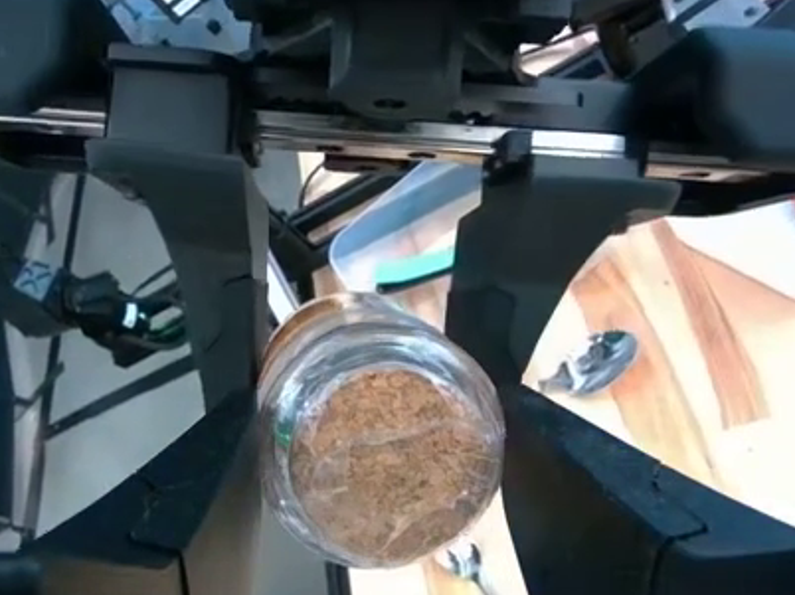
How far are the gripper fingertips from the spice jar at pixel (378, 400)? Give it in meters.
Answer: 0.015 m
